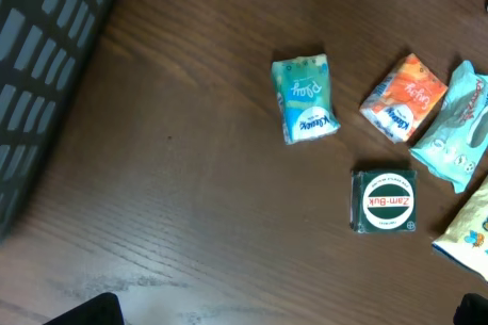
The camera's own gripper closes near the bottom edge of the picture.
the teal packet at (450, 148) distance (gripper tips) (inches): 12.0
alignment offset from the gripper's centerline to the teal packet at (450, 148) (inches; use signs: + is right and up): [6.4, -1.5]
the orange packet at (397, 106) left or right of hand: right
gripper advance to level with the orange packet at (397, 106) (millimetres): 264
